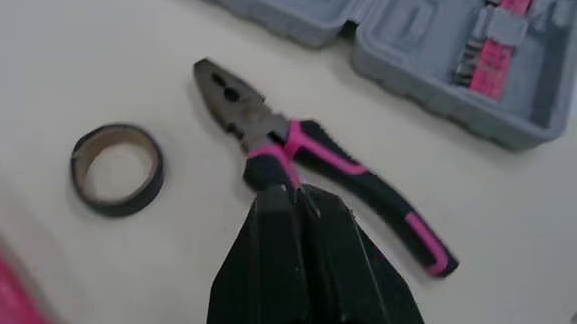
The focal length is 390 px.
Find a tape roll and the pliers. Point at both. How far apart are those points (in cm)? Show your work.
Tape roll: pixel (111, 134), depth ~ 18.9 cm
Pliers: pixel (273, 141), depth ~ 19.1 cm
Difference in the image plane ~ 7.9 cm
Depth difference = 19.1 - 18.9 = 0.2 cm
Distance = sqrt(difference in the image plane**2 + depth difference**2) = sqrt(7.9**2 + 0.2**2) = 7.9 cm
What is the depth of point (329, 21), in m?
0.246
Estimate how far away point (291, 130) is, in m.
0.188
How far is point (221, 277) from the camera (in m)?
0.068
